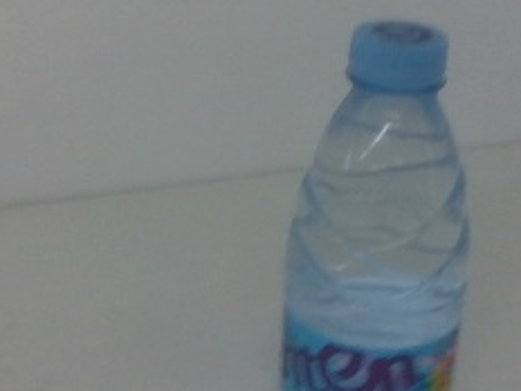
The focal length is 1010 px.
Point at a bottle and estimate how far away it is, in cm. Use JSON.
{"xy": [378, 239], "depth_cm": 32.8}
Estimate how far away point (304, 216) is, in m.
0.348
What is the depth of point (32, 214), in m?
0.548
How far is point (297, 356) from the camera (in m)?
0.365
